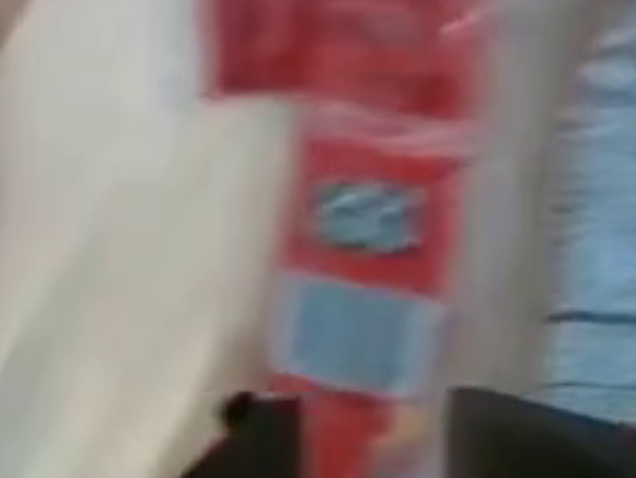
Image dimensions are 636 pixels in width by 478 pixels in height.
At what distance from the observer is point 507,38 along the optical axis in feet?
0.80

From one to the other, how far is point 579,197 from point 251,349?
0.10 metres

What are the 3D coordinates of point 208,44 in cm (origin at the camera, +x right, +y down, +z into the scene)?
(-3.2, -5.5, 26.8)

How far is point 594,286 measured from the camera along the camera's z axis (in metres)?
0.25

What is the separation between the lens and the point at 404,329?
0.26 meters

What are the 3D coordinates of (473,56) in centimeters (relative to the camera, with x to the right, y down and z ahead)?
(4.0, -4.7, 24.5)

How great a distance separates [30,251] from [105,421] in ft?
0.19

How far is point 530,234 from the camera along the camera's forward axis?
25.3 centimetres

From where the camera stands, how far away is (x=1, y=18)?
286mm

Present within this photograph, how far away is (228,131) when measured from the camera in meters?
0.28

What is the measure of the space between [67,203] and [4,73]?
4.5 centimetres

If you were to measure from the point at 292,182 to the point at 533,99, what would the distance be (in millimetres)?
68

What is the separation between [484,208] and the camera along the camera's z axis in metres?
0.25

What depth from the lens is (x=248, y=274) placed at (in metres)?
0.28

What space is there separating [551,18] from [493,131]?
3.2 cm

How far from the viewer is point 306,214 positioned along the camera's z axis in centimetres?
26.0

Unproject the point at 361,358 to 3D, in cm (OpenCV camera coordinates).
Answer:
(1.2, 3.3, 26.0)
